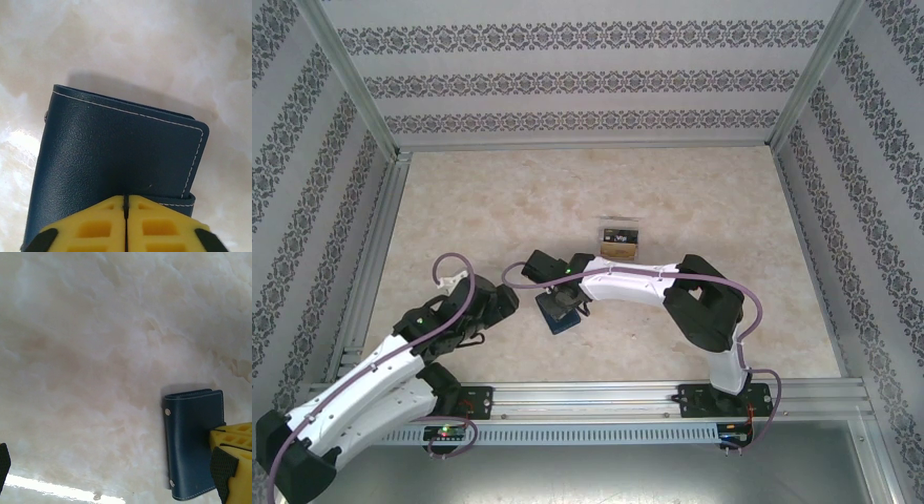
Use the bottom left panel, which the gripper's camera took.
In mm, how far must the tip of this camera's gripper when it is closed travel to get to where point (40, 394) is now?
97

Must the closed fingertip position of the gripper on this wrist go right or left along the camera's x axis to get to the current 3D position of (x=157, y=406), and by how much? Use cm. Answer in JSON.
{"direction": "right", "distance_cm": 3.9}

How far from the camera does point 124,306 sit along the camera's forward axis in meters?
0.203

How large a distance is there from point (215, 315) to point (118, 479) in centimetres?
21.8

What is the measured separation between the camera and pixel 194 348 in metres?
0.244

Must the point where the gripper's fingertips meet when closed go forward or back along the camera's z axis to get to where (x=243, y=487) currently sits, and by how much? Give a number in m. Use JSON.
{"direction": "back", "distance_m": 0.017}

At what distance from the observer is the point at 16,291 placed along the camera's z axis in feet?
0.517

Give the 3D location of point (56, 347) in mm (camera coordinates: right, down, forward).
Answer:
(-59, -26, 171)

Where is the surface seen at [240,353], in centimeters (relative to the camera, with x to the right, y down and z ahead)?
(14.9, -3.2, 28.1)

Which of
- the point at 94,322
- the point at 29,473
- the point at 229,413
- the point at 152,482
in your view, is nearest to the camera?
the point at 29,473

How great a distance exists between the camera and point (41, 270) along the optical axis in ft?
0.548

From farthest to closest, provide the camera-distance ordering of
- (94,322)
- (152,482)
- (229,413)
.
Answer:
(229,413)
(152,482)
(94,322)

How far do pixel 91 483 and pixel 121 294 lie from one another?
0.179m

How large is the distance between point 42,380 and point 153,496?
0.160 meters

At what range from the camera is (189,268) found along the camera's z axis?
244mm

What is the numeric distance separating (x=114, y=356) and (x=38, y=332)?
7.1 centimetres

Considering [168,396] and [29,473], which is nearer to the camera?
[29,473]

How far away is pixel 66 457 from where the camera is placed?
0.172 metres

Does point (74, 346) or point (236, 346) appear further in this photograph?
point (236, 346)

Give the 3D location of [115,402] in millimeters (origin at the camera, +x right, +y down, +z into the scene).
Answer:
(-10, 24, 195)

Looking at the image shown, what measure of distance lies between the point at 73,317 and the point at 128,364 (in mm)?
68

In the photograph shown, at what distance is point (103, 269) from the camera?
19.3 cm

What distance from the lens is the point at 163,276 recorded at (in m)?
0.226

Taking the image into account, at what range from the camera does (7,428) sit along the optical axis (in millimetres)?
151

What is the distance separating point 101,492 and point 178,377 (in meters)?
0.140

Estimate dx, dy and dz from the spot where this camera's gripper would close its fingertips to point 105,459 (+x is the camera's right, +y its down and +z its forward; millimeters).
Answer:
(-11, 40, 96)
